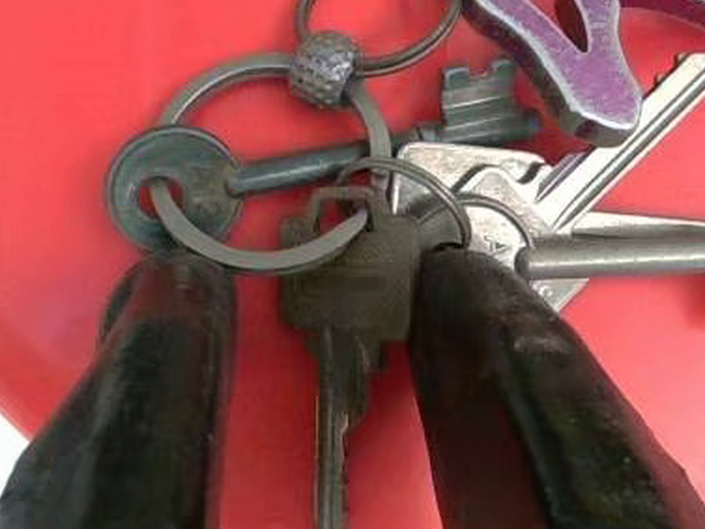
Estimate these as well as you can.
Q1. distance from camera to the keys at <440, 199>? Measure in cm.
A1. 10.5 cm

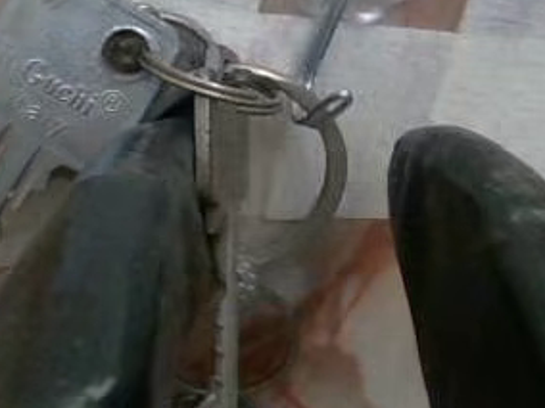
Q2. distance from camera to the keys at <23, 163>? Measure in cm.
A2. 10.4 cm

